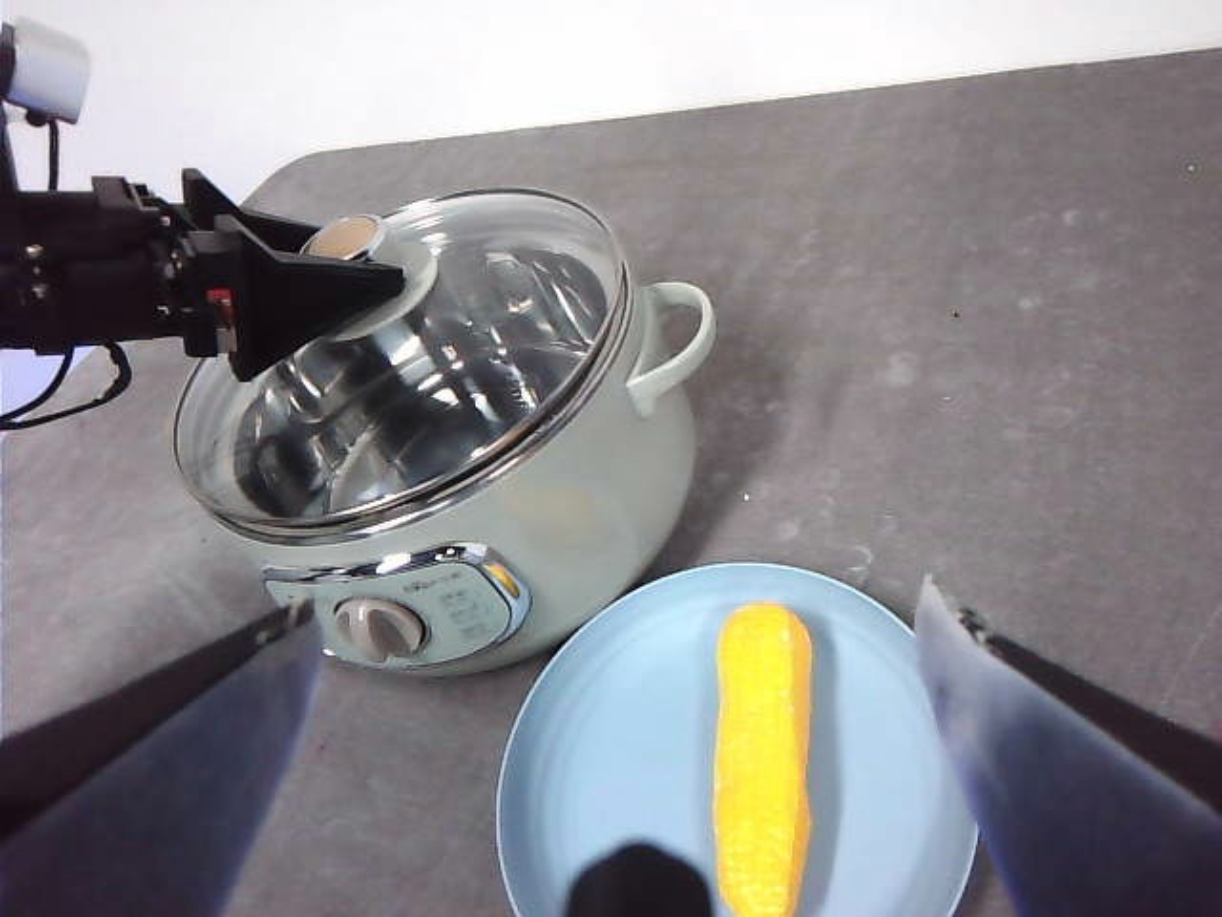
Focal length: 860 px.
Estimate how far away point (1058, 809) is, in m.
0.098
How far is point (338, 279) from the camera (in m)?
0.378
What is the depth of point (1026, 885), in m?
0.105
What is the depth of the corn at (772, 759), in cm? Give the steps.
Actual size ~ 3.7 cm
Edge pixels: (715, 758), (808, 760)
Size in the image = sqrt((808 - 715)**2 + (760 - 758)**2) = 93 px
Distance from the camera = focal length * actual size / size in the image = 860 * 3.7 / 93 = 34.2 cm
